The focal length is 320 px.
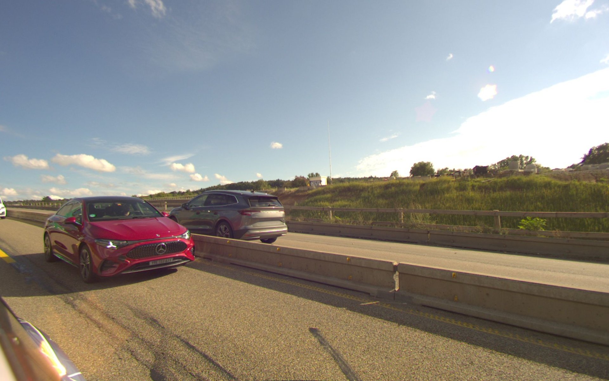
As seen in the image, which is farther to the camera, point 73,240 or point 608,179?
point 608,179

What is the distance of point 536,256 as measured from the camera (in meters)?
8.83

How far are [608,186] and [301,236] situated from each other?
41.2 m

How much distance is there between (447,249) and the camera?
952 cm

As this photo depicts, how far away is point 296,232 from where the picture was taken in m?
7.23

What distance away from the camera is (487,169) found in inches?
1825

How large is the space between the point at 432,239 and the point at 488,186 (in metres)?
36.5

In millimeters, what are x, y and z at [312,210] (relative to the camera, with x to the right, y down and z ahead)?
(320, 501, 7721)

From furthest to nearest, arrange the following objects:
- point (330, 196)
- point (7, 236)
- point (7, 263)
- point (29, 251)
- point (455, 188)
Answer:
point (330, 196) > point (455, 188) > point (7, 236) > point (29, 251) > point (7, 263)

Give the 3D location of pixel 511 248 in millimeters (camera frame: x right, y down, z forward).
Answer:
(6320, 1720, 9467)

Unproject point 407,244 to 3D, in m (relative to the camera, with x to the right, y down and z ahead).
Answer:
(3.65, 1.83, 10.71)

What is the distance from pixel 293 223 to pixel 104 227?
3.83m

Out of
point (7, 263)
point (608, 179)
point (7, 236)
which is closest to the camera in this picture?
point (7, 263)

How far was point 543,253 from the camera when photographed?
29.2 feet

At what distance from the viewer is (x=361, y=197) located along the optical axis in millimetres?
53491

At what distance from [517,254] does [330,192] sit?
53534mm

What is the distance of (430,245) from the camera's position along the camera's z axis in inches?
419

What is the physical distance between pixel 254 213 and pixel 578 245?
8699 millimetres

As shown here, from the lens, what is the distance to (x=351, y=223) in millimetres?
13888

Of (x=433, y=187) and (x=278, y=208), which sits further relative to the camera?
(x=433, y=187)

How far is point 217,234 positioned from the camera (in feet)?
28.6

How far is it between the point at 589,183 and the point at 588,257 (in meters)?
35.6

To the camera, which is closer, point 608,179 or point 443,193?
point 608,179
